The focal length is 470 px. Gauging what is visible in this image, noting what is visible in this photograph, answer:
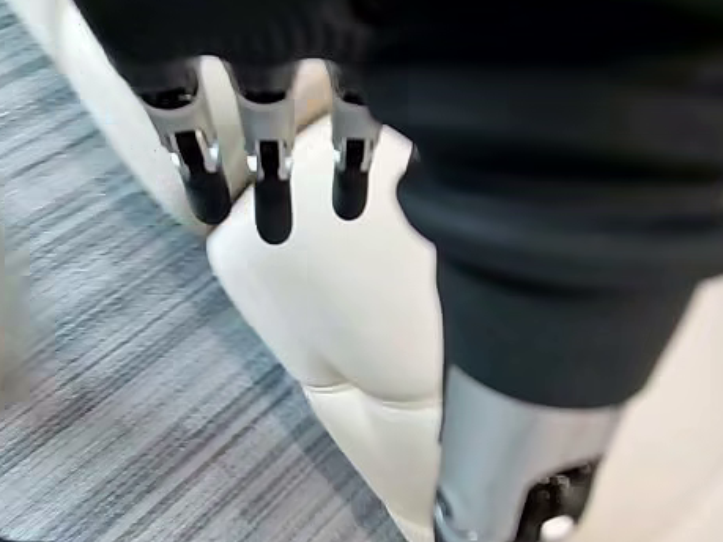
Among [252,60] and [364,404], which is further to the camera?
[364,404]

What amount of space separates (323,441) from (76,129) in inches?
20.73

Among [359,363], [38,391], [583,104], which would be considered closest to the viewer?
[583,104]

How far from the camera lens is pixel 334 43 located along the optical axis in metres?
0.066

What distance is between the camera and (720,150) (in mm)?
54

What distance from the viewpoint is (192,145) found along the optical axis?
0.151 metres

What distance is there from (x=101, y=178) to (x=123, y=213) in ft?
0.165

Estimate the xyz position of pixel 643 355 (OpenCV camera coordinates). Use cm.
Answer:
(3.7, 1.1, 6.6)

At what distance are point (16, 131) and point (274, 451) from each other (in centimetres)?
51.6

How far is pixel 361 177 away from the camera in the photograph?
0.559ft

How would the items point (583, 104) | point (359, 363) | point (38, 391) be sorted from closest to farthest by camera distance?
point (583, 104) < point (359, 363) < point (38, 391)

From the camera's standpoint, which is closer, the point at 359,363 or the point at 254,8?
the point at 254,8

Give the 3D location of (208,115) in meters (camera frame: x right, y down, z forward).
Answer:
(-0.047, -0.047, 0.148)

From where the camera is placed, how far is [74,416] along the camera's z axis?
52.3cm

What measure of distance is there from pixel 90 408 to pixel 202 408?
131 millimetres

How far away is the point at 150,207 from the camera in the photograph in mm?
619

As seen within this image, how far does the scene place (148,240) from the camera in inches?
23.99

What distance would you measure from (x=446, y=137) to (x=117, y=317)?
0.606 m

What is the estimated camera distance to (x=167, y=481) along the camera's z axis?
551 millimetres

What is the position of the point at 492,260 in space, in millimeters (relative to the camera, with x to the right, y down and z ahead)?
(17, -1, 63)

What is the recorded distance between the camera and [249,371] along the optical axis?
0.633 m

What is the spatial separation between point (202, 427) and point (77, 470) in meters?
0.147

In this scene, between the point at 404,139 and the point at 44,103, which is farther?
the point at 44,103
